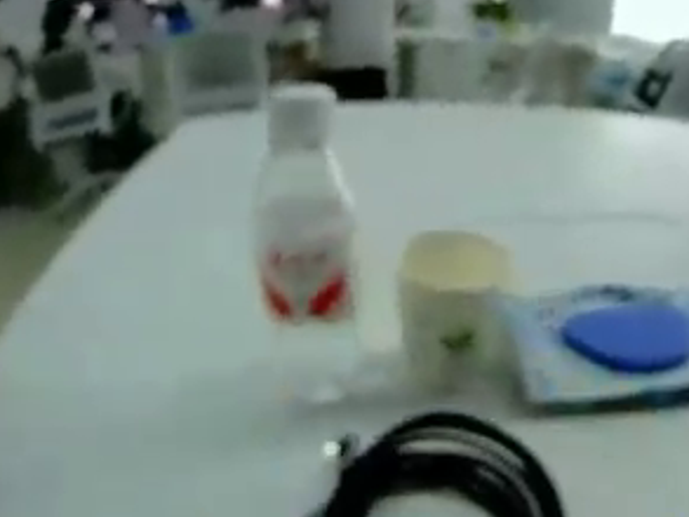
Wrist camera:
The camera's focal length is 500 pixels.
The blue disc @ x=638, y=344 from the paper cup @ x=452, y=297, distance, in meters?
Best guess: 0.151 meters.
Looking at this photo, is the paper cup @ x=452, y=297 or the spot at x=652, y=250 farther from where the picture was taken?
The spot at x=652, y=250 sits farther back.
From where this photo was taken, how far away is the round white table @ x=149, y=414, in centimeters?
That's 29.3 centimeters.
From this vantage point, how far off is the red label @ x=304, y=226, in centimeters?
Depth: 24.0 centimeters.
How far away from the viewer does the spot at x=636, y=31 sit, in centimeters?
Approximately 341.7 centimeters.
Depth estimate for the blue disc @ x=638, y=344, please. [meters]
Roughly 0.291 meters.
